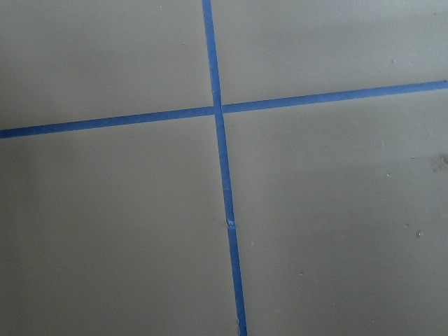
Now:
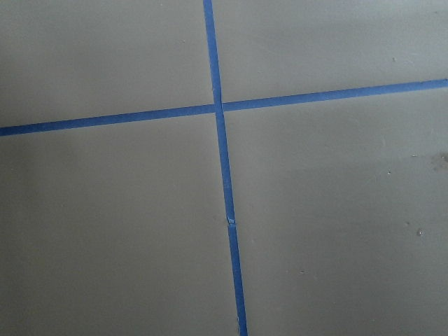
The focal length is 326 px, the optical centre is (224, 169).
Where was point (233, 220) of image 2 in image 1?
[233, 222]
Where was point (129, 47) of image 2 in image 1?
[128, 50]
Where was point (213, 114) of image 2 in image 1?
[213, 116]
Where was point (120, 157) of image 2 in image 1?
[120, 159]
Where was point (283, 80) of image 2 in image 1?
[283, 82]
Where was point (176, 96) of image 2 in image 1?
[176, 98]
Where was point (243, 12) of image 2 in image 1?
[242, 14]
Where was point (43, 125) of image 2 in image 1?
[43, 127]
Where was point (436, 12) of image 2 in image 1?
[435, 14]
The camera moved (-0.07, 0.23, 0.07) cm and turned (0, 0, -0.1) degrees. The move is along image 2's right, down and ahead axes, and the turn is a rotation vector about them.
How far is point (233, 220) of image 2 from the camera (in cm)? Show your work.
In image 1: (233, 222)
Lens distortion: small
Without the rotation = (233, 222) rotated by (0, 0, 0.1) degrees = (233, 222)
Shift in y = 222 - 220 = 2 px, too small to triangulate
Depth by eye ~ 38.1 cm
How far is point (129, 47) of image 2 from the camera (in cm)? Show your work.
In image 1: (128, 50)
Lens distortion: small
Without the rotation = (128, 50) rotated by (0, 0, 0.1) degrees = (128, 50)
Shift in y = 50 - 47 = 3 px, too small to triangulate
Depth by eye ~ 37.3 cm
